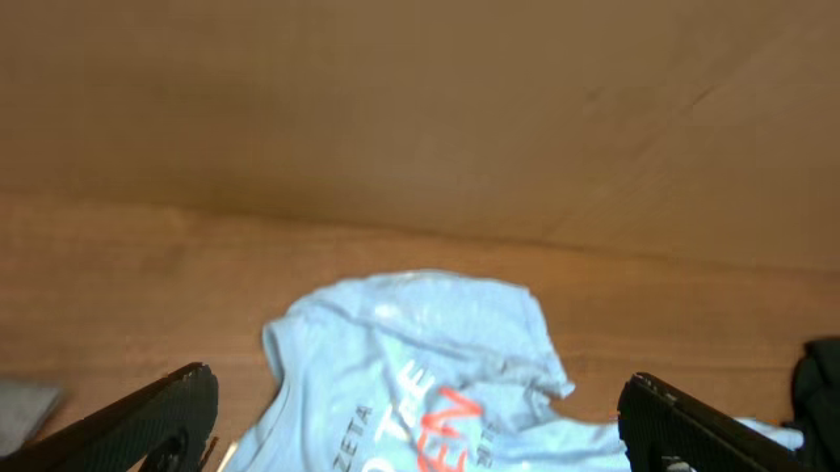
<question>How far away from the fingertips is the grey garment near (x=28, y=399)?</question>
<answer>approx. 12.9 inches</answer>
<question>Determine if the end effector, advanced 5 inches along its pointing direction, would still be short of the T-shirt near (x=415, y=365).</question>
<answer>yes</answer>
<question>How far should the hand move laterally to line up with the T-shirt near (x=415, y=365)?</question>
<answer>0.3 inches to the left</answer>
